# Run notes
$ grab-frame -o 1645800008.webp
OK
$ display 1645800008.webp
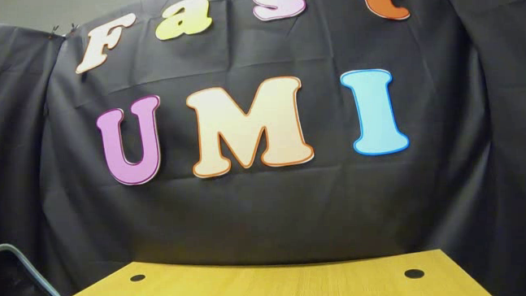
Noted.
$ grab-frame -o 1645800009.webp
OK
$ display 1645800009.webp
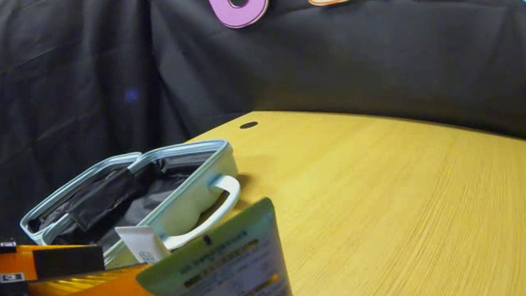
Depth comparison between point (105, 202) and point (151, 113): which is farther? point (151, 113)
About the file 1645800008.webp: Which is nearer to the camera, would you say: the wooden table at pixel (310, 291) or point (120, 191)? the wooden table at pixel (310, 291)
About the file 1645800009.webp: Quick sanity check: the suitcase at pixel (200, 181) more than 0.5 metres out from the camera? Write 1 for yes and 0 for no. 0
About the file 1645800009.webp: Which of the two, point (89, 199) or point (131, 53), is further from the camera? point (131, 53)
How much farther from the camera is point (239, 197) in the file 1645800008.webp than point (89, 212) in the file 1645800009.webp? 0.421 metres
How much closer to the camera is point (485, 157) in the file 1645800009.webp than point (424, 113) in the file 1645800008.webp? 0.412 metres
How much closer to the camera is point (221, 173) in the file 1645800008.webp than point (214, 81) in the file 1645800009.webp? 0.128 metres
